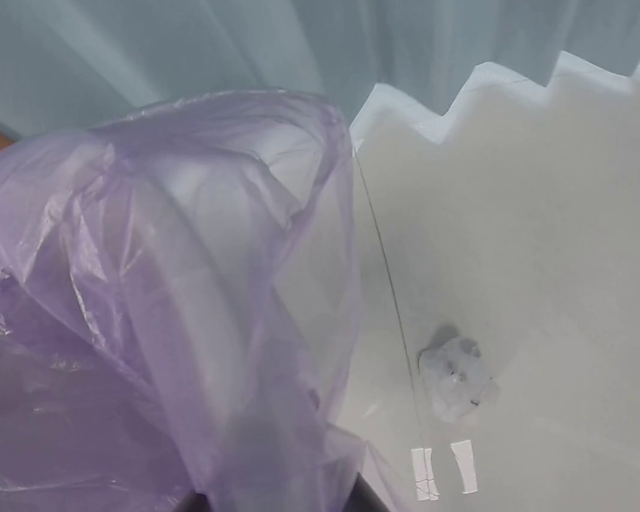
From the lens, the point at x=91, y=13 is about 217 millimeters away.
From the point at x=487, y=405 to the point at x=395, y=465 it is 148 millimeters.
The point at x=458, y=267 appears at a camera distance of 432 millimeters.
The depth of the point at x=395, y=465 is 367 millimeters.
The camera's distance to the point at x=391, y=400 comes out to 398 millimeters.
